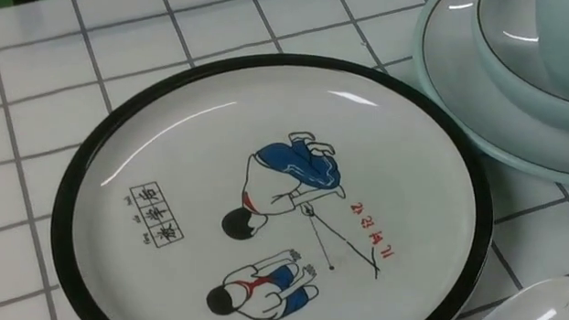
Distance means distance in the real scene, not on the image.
1. I'm wondering how far pixel x=80, y=66 is from pixel x=554, y=222.
Estimated: 0.263 metres.
2. Depth reading at pixel x=44, y=84?
Estimated at 0.456 metres.
3. Check which of pixel x=554, y=222 and pixel x=466, y=35 is farther from the camera.
The farther one is pixel x=466, y=35.
4. Estimate how far from the lens pixel x=385, y=217 is.
It's roughly 0.378 metres from the lens.
5. Pixel x=80, y=66 vs pixel x=361, y=255: is the first one farther from the camera?
Yes.
6. Are the camera and pixel x=52, y=135 more than 0.7 metres apart?
No.
